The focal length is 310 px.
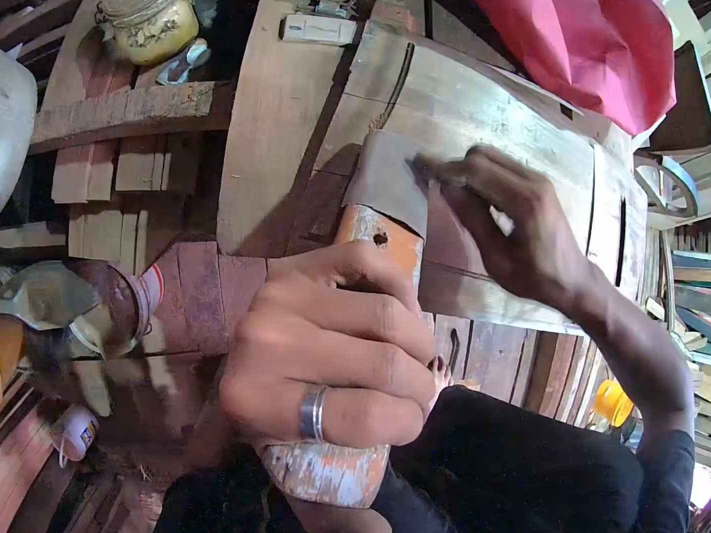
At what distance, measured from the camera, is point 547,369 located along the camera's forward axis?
45.27 inches

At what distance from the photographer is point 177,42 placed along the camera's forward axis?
10.24 inches

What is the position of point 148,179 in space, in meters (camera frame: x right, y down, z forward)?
(-0.260, -0.112, 0.314)

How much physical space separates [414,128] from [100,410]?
59.07 inches

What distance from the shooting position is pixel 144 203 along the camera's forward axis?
36.1cm

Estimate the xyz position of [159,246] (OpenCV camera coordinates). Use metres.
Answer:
(-0.284, -0.030, 0.382)

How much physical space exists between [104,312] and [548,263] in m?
0.85

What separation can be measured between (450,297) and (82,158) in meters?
0.49

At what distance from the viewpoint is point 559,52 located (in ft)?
0.71

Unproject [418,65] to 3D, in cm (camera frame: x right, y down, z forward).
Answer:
(6.4, -19.3, 24.6)

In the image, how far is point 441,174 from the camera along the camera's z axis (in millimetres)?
196

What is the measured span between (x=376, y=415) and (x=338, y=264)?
65 mm

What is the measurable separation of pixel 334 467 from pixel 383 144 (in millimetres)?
209

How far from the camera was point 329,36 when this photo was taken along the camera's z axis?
242 mm

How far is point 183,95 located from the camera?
25.4 cm

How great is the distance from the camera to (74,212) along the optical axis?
12.66 inches

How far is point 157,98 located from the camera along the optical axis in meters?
0.25
